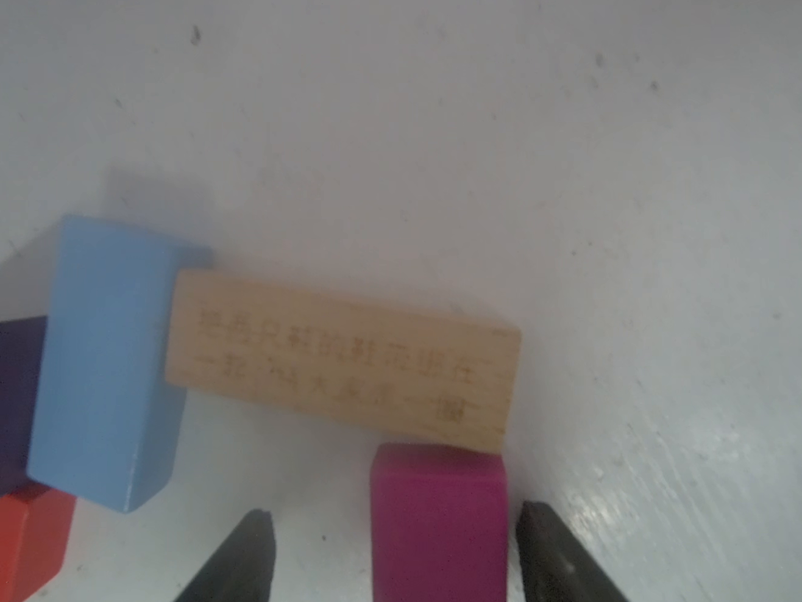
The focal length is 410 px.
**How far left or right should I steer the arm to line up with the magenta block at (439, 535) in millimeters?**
right: 13 mm

